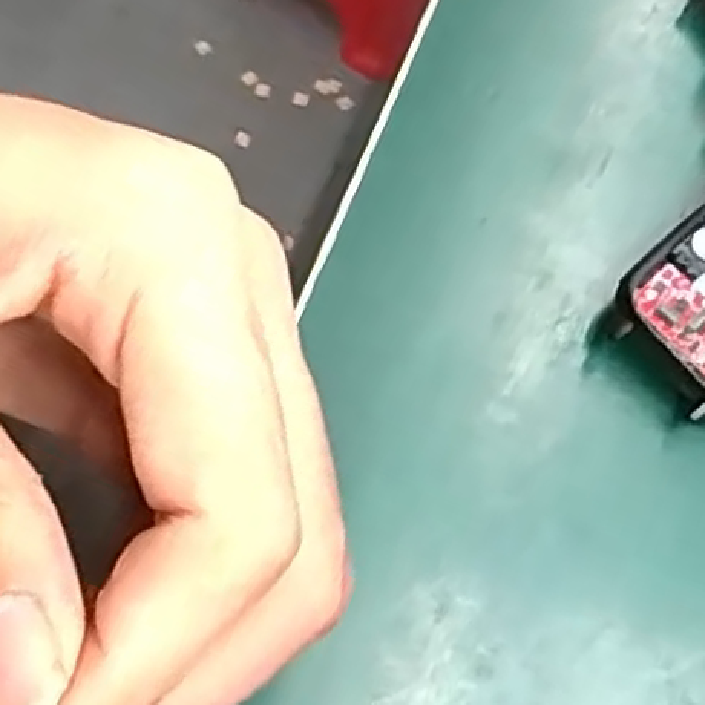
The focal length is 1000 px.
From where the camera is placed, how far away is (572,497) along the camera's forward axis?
0.209 meters

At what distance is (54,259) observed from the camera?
4.82 inches

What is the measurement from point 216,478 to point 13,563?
0.086 ft

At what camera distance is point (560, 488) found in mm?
210

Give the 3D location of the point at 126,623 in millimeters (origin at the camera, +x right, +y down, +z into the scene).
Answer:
(-26, 30, 117)

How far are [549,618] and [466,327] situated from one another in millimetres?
62

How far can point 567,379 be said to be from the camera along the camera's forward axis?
0.219 meters

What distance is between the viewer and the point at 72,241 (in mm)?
121

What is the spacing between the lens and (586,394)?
0.218 m

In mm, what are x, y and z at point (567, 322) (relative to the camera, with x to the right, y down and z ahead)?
(47, -7, 223)

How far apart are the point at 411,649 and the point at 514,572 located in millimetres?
25

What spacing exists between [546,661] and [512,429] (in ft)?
0.147

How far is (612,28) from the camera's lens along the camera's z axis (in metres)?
0.253

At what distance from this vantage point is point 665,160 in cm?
23.7

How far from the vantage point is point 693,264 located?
0.713ft

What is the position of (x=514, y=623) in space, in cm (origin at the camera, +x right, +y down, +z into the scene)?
(3.1, 5.1, 20.0)

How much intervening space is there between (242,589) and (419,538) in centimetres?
9.0
